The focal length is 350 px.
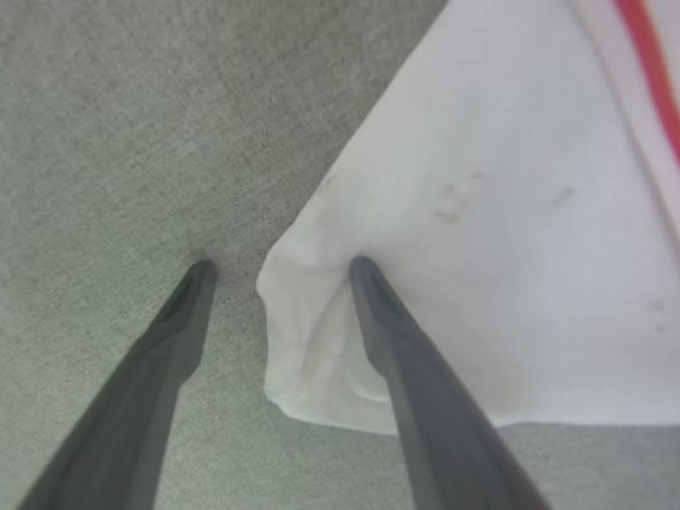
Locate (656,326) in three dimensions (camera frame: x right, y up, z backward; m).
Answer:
(0.076, -0.017, -0.089)

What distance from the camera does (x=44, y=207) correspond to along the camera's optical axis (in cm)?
8.2

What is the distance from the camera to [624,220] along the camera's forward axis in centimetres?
8.0

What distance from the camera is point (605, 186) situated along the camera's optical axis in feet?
0.256

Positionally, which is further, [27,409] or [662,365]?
[27,409]

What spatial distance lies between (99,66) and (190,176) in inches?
1.22

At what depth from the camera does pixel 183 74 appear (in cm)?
6.8

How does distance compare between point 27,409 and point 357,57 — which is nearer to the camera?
point 357,57

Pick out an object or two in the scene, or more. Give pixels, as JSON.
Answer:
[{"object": "white sleeve", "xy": [521, 247]}]

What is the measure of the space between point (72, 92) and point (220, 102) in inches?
1.44

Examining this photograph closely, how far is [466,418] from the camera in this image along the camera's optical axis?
6.3 cm

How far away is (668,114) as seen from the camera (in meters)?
0.070

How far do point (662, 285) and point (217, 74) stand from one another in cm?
11.0

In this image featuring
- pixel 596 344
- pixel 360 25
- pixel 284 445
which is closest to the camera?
pixel 360 25

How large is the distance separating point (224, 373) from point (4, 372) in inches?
3.43

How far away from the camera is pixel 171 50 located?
6.7cm

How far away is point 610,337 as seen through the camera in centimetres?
9.1

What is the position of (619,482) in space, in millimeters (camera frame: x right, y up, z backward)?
(87, -71, -114)
